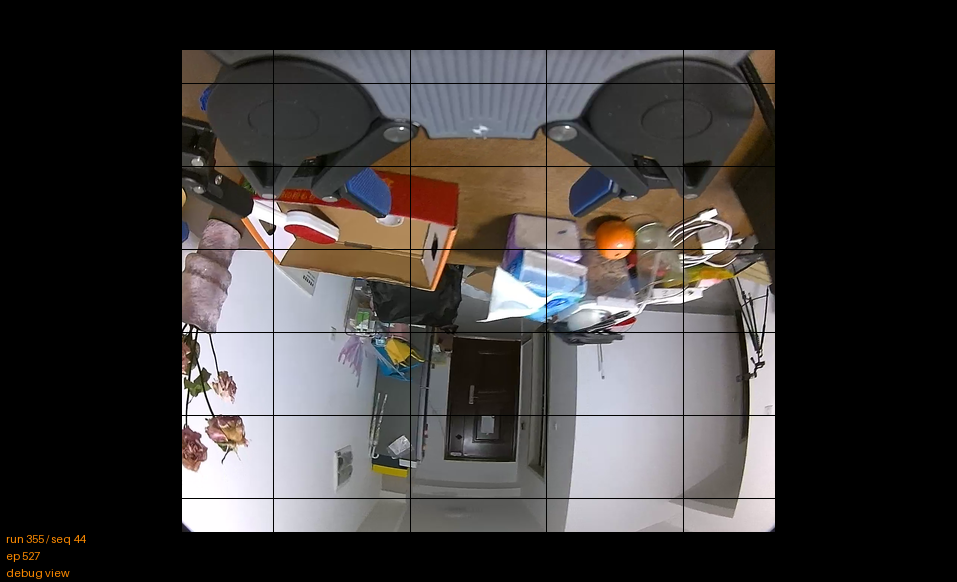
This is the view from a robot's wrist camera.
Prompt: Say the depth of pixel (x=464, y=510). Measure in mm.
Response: 3009mm

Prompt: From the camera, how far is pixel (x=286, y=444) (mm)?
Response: 1017mm

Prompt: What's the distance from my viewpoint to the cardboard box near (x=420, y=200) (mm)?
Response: 319mm

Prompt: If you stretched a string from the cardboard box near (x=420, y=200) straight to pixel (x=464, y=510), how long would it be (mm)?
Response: 4138mm

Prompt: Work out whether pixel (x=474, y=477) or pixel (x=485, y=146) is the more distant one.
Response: Pixel (x=474, y=477)

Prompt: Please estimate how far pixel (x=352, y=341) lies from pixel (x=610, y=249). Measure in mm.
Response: 2072mm

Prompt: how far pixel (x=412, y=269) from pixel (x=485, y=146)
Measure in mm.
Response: 299mm

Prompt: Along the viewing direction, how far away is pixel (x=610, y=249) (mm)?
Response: 380mm

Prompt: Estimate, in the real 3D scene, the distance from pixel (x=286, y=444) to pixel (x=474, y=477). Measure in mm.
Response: 3688mm

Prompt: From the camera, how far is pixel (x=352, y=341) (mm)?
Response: 2019mm

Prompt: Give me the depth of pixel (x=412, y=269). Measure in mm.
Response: 523mm

